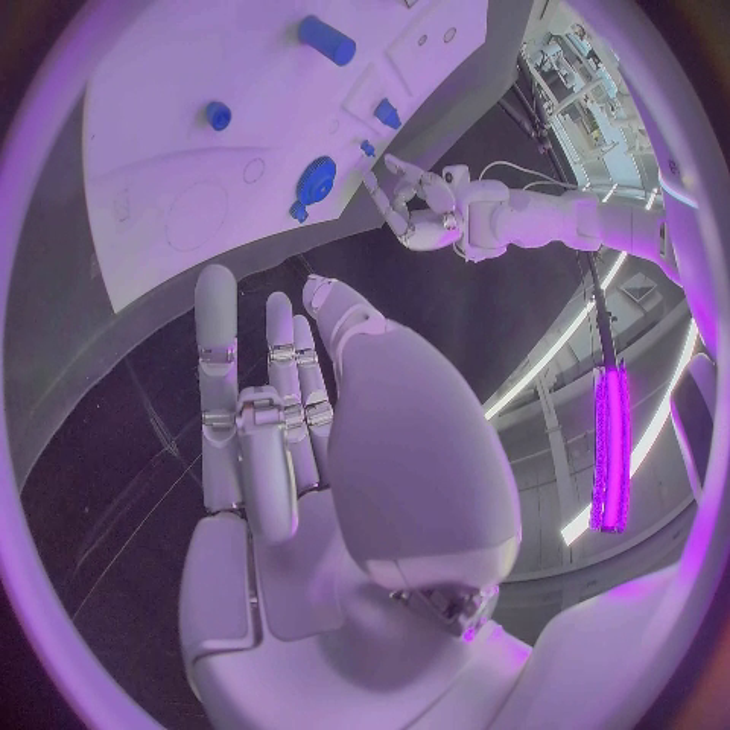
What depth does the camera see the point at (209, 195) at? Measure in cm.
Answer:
The depth is 12.9 centimeters.
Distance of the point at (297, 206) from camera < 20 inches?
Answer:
Yes
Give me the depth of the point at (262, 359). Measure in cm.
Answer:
Maybe 77.6 centimeters.
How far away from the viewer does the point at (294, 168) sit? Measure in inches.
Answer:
It's 7.4 inches away.
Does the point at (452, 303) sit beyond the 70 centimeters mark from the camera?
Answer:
Yes
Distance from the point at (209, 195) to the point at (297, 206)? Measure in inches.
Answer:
They're about 5.2 inches apart.
